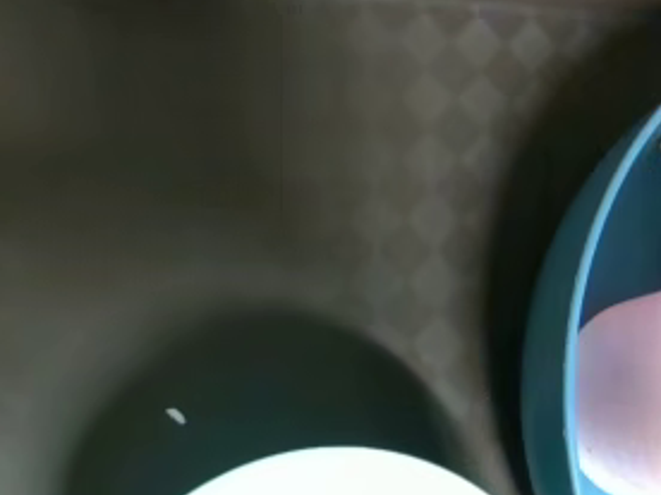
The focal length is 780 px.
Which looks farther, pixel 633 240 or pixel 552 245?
pixel 633 240

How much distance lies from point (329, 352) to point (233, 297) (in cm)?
3.1

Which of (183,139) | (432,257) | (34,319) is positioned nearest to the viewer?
(34,319)

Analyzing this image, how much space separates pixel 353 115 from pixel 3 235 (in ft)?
0.337

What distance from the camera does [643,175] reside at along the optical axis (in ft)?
0.810

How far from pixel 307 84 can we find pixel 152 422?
0.103m

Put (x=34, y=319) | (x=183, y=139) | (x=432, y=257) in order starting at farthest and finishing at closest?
(x=432, y=257) > (x=183, y=139) > (x=34, y=319)

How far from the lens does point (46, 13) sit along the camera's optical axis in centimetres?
20.0

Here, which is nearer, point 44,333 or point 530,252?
point 44,333

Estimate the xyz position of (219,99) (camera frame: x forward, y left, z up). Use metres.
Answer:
(0.214, 0.031, 0.041)

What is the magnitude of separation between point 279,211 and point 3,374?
3.36 inches

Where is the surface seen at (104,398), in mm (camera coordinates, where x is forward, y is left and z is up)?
(192, 58, -39)

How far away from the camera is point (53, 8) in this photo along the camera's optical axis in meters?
0.201

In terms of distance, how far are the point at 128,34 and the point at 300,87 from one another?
0.050 m

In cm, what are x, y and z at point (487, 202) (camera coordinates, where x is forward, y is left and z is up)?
(23.9, -4.4, 1.3)

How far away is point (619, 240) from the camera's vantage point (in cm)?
24.6

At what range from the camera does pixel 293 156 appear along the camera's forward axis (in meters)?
0.220

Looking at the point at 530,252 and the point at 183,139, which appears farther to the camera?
the point at 530,252

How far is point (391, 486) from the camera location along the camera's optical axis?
0.168 metres

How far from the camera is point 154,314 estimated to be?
0.656 ft

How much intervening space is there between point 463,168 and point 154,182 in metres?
0.090

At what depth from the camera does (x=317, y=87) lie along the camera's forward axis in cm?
22.5

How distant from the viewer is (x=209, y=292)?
20.6cm
